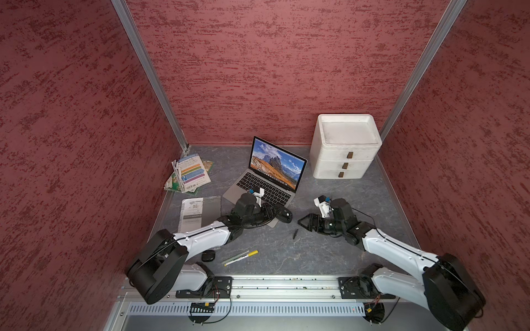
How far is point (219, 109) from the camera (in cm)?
107.1
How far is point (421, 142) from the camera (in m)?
0.904
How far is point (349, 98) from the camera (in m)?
1.021
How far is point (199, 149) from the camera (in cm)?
121.7
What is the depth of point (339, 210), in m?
0.674
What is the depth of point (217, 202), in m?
0.974
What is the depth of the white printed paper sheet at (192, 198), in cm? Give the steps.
Actual span ≈ 9.7 cm
Edges: (182, 199), (203, 197)
Span in the image = √((203 − 182)² + (199 − 197)²) = 21 px
Focal length ≈ 200 px
Depth = focal length × actual span / span in the image = 200 × 9.7 / 21 = 92.4 cm
